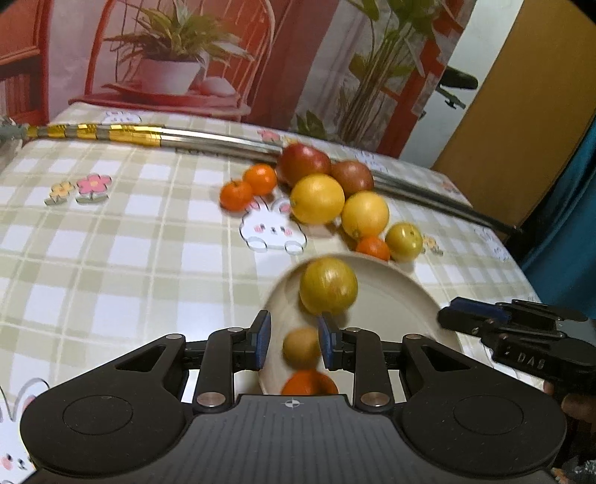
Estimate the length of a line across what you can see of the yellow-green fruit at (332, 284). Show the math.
Real size ≈ 4.4 cm
Endpoints: (299, 287), (357, 283)
Size in pixels = sqrt((357 - 299)^2 + (287 - 283)^2) = 58 px
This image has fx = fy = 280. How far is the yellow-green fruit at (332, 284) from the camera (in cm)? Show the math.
Distance from the camera = focal length * real size / size in pixels = 280 * 4.4 / 58 = 21.2 cm
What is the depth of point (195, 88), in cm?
54.1
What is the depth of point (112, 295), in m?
0.18
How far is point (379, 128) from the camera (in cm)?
74.1
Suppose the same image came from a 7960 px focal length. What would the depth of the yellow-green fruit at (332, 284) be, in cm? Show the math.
Distance from the camera = focal length * real size / size in pixels = 7960 * 4.4 / 58 = 603.9 cm
